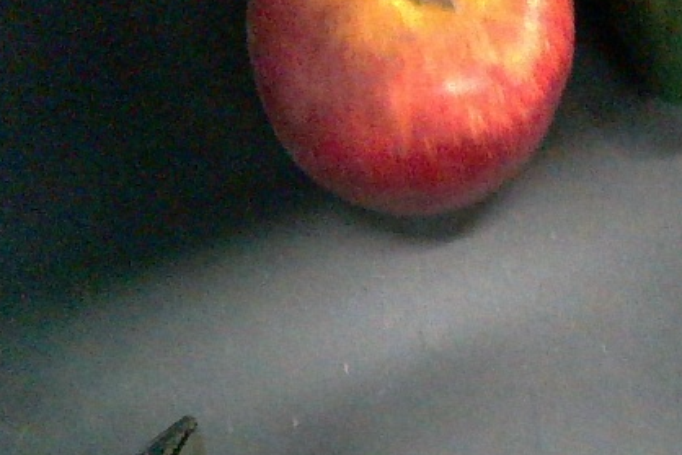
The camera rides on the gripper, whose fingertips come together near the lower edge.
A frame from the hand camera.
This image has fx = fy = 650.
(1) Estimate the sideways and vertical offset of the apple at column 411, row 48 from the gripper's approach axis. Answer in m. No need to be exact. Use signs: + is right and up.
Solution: [-0.01, 0.05]
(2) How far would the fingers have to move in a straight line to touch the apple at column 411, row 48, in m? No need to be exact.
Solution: 0.07
